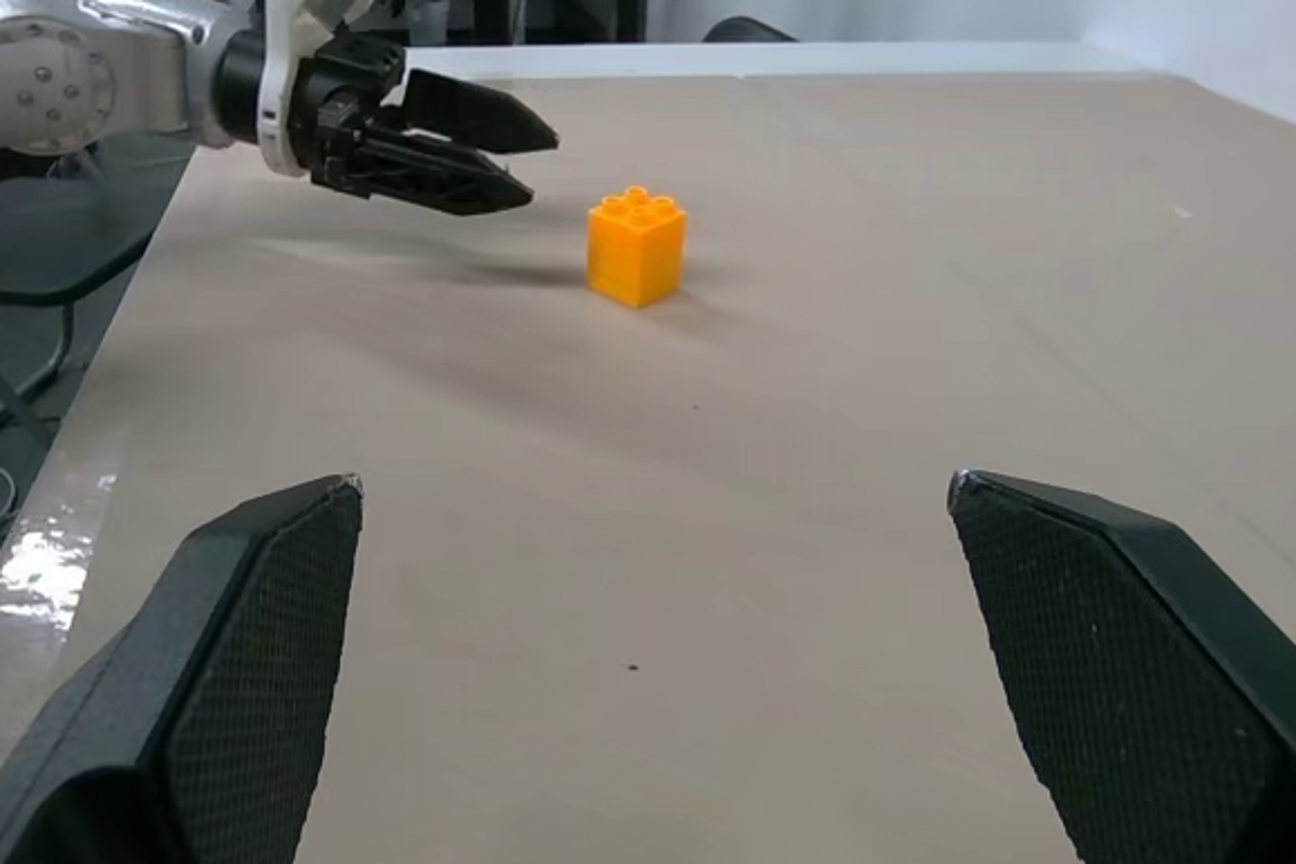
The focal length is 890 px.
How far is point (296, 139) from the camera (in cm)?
36.8
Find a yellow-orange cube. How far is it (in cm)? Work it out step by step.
Location: (634, 247)
Edges: (630, 307), (640, 187)
Span in the image = sqrt((640 - 630)^2 + (307 - 187)^2) = 120 px
Actual span: about 5.1 cm
Depth = focal length * actual span / span in the image = 890 * 5.1 / 120 = 37.8 cm
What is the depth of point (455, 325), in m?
0.37
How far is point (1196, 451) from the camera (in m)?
0.31
